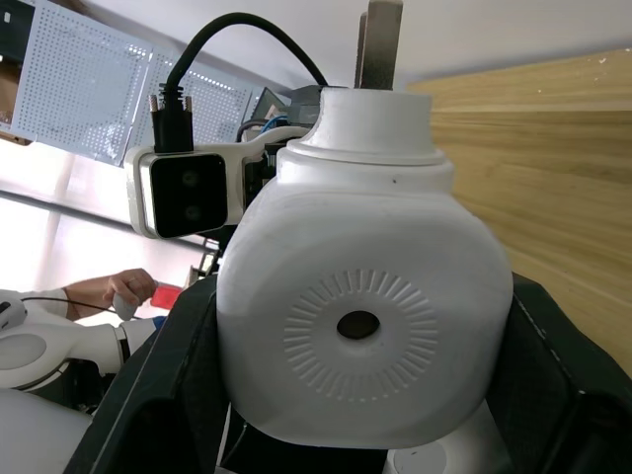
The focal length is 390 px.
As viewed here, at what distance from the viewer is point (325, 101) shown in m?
0.074

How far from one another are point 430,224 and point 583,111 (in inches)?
14.24

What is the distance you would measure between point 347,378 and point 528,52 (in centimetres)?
46.7

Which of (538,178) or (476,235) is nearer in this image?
(476,235)

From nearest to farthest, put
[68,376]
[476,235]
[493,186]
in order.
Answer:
[476,235]
[68,376]
[493,186]

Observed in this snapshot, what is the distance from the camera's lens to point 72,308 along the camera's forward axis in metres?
0.908

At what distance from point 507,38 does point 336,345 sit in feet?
1.465

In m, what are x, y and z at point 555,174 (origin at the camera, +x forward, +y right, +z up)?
(0.342, 0.217, 0.055)

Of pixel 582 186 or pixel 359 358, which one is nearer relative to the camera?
pixel 359 358

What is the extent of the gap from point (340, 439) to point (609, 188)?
0.320 m

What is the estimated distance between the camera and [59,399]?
0.302 metres

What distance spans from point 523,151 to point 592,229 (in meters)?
0.118

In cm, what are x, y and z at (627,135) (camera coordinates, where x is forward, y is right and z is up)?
(29.4, 24.3, 7.8)

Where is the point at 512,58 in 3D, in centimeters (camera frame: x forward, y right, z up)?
(44.4, 23.1, 20.7)

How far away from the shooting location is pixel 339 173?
72 millimetres

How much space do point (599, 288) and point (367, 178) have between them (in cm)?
29.3

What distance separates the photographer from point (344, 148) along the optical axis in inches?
2.89

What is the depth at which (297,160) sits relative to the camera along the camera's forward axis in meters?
0.075

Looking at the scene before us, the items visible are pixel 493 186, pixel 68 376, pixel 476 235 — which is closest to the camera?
pixel 476 235

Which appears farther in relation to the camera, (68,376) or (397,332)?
(68,376)

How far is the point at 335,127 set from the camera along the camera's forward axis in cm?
7.3

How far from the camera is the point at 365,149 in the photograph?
0.237 feet

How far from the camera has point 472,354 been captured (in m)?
0.074
